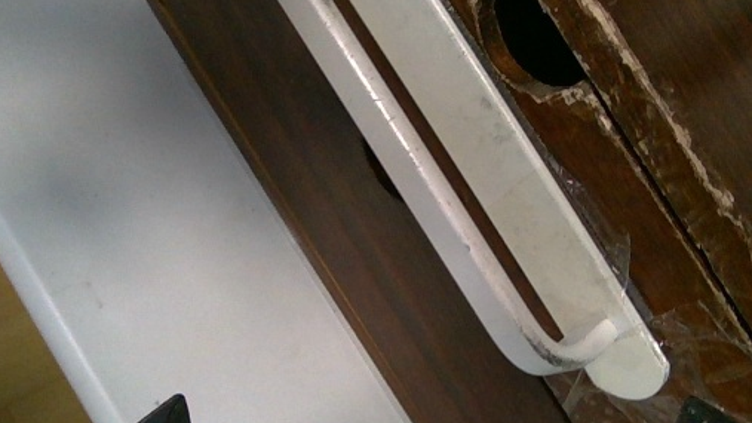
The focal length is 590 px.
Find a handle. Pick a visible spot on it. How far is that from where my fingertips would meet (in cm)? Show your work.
Where the fingertips would meet: at (420, 412), depth ~ 10.0 cm
Handle: at (605, 340), depth ~ 17.3 cm
Ahead = object depth - fingertip depth = 17.3 - 10.0 = 7.3 cm
Right of the fingertips ~ 6.0 cm
Down from the fingertips ~ -0.5 cm
Straight-line distance = sqrt(ahead**2 + right**2 + down**2) = sqrt(7.3**2 + 6.0**2 + (-0.5)**2) = 9.5 cm
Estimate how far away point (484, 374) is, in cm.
24.8
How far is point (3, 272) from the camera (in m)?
0.275
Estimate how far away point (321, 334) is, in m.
0.320
